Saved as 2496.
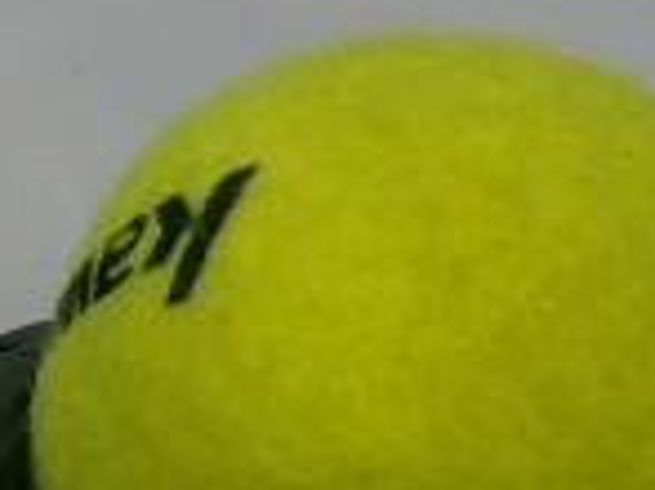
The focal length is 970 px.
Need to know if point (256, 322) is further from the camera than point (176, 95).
No
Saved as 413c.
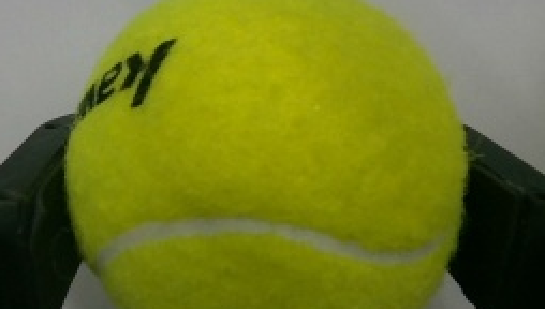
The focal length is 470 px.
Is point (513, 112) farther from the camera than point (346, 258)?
Yes
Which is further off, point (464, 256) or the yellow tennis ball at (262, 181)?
Point (464, 256)
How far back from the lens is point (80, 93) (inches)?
Approximately 4.8 inches
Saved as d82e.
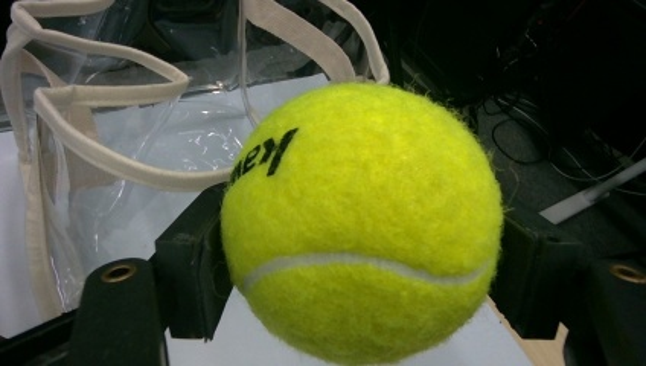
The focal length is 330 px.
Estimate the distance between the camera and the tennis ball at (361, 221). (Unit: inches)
Approximately 2.2 inches
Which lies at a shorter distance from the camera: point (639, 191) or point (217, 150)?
Point (217, 150)
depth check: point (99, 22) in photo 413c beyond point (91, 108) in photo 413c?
Yes
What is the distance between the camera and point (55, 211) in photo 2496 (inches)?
Approximately 6.8 inches
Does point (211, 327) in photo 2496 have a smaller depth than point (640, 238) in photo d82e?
Yes
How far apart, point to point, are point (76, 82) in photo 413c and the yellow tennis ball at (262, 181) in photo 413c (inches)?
Approximately 3.7 inches
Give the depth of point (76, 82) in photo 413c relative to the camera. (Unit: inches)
Approximately 4.8 inches
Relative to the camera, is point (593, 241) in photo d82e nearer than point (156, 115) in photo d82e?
No
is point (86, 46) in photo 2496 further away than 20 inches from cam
No
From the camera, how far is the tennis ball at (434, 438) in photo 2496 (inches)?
Approximately 2.2 inches
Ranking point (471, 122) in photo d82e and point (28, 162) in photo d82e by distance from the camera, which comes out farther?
Point (471, 122) in photo d82e
